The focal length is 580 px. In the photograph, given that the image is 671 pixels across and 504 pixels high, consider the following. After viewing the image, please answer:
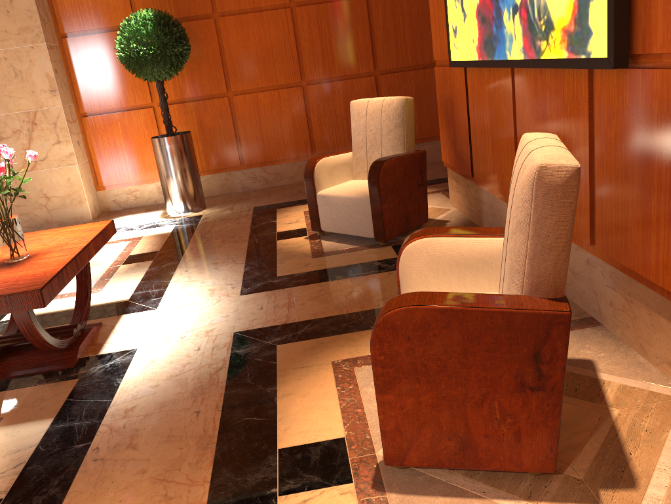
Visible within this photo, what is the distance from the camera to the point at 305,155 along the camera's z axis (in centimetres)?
647

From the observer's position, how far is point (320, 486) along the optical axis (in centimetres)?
186

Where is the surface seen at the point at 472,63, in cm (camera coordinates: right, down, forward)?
(82, -98, 345)

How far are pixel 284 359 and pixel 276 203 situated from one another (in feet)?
10.4

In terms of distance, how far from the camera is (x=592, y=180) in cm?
245

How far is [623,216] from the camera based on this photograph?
2.23 meters

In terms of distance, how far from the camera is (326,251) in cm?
412

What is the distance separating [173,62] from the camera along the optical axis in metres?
5.38

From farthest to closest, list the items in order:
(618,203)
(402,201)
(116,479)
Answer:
(402,201) → (618,203) → (116,479)

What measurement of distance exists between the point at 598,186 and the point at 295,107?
437 cm

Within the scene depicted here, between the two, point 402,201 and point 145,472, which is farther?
point 402,201

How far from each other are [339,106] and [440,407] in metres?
5.00

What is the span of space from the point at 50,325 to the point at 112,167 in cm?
317

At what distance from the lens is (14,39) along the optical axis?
18.3 ft

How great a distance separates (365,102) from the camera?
4.38 metres

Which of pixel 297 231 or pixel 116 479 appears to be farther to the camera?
pixel 297 231

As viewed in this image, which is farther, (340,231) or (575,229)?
(340,231)

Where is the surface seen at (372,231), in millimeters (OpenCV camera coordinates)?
(258, 18, 4054)

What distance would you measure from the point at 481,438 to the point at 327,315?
1.44m

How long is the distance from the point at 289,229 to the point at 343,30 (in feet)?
8.38

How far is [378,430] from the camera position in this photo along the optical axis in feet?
6.87

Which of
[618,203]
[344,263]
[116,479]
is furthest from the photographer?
[344,263]

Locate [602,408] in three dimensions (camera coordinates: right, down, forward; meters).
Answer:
(0.94, 0.63, 2.04)
